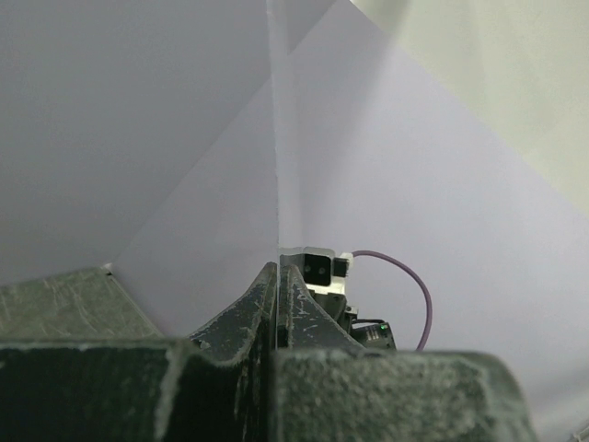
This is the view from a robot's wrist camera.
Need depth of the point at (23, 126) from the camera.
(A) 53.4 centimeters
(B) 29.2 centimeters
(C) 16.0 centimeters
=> A
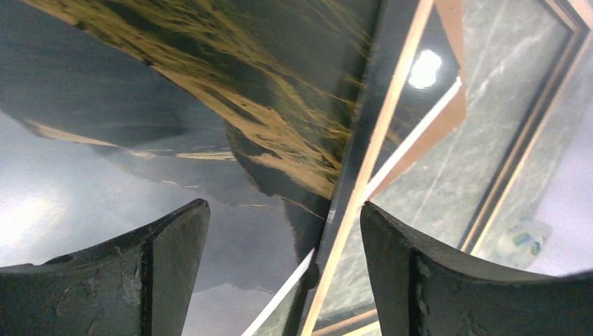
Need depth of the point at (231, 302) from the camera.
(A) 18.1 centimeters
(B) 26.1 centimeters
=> B
